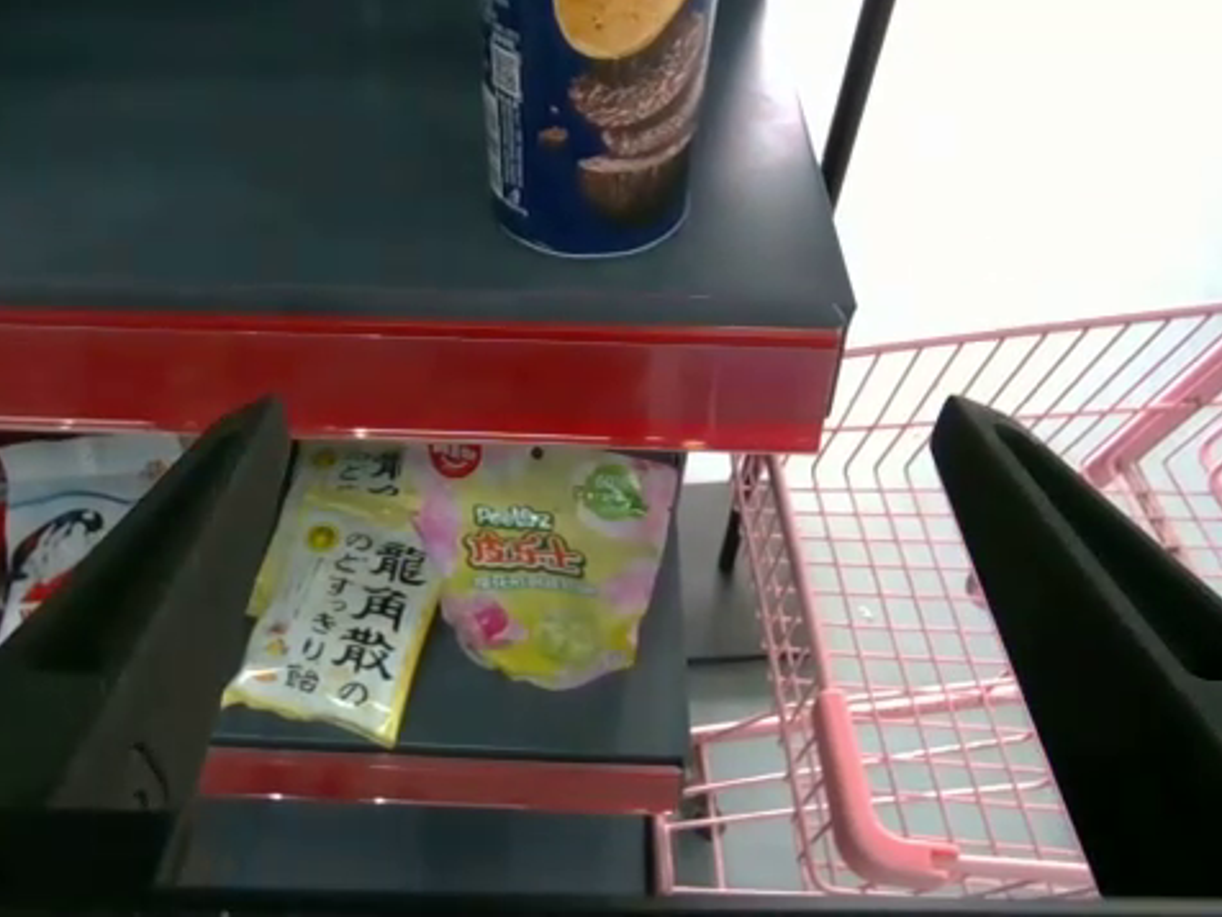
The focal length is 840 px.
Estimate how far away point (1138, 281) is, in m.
1.821
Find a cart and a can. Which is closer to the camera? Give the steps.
Cart: at (1197, 401), depth ≈ 61.9 cm
Can: at (599, 55), depth ≈ 20.9 cm
Compare the depths: 20.9 < 61.9
Closer: can
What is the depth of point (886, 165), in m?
2.046
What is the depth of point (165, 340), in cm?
25.5
